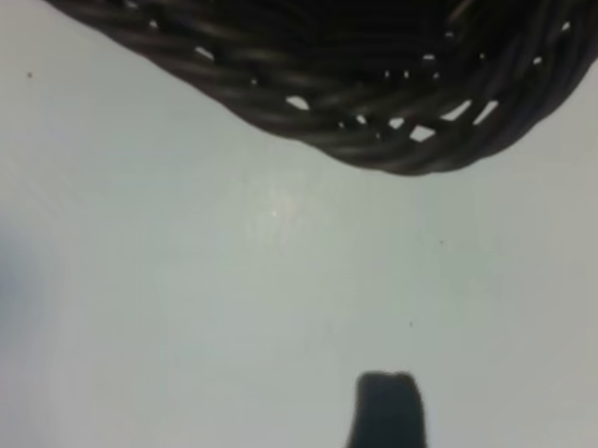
* **distance from camera to the spot at (138,329):** 190mm
* **the spot at (251,436) camera depth:** 195mm
* **viewer distance to the spot at (482,195):** 173mm
